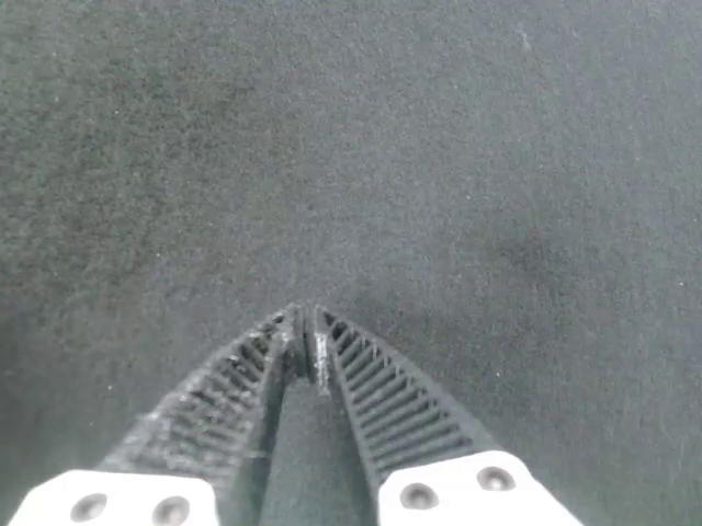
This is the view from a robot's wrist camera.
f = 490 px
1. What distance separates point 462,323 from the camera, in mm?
The depth is 184 mm.
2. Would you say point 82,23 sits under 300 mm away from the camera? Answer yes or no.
yes
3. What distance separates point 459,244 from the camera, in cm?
Approximately 19.4 cm.
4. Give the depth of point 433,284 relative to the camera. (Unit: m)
Close to 0.186 m.
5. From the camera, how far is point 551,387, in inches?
7.3 in from the camera.
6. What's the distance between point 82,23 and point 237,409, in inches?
6.5 in or so.
